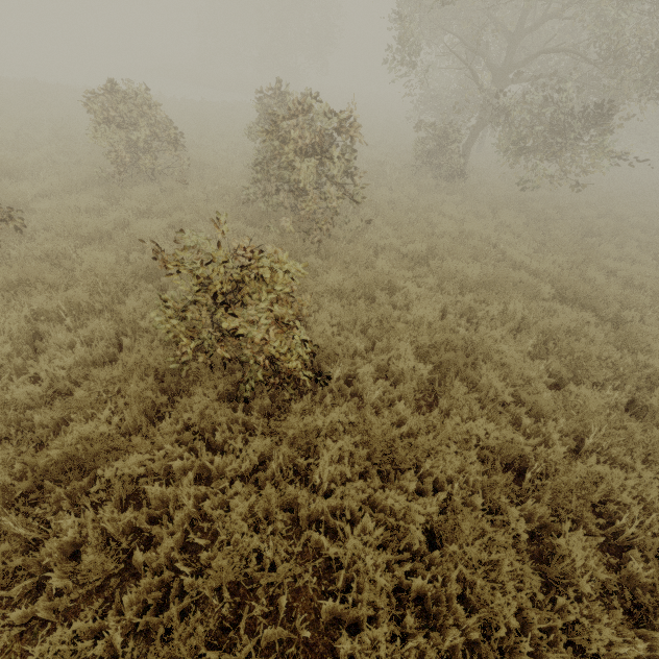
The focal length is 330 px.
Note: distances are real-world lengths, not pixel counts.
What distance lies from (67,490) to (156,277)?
4448mm

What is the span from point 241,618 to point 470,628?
200 cm

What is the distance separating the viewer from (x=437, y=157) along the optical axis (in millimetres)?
14177

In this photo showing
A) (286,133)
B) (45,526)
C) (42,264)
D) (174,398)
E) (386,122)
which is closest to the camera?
(45,526)

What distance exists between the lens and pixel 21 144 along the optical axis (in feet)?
39.0

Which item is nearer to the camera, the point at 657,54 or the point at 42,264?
the point at 42,264

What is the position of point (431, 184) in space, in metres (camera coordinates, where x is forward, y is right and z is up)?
(13.51, 4.12, 5.88)

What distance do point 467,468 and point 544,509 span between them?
2.76 ft

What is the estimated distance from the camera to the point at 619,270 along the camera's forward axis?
366 inches

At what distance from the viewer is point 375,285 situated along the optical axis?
7034 millimetres

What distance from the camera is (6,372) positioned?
4.23 meters

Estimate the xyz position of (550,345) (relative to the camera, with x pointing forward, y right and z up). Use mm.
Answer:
(5812, 3855, -282)

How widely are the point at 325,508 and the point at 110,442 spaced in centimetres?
243

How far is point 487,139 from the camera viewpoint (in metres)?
25.7

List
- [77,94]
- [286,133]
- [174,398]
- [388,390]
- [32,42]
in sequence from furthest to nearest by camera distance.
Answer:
1. [32,42]
2. [77,94]
3. [286,133]
4. [388,390]
5. [174,398]

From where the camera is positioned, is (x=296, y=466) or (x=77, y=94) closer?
(x=296, y=466)

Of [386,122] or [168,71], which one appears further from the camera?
[168,71]

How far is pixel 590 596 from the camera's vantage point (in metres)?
3.36

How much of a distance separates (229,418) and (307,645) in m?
2.32

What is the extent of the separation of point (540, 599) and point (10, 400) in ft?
18.8

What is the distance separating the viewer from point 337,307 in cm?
621

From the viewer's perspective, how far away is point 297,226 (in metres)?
8.46

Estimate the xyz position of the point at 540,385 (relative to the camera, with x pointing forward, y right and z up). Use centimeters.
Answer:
(516, 328, -87)
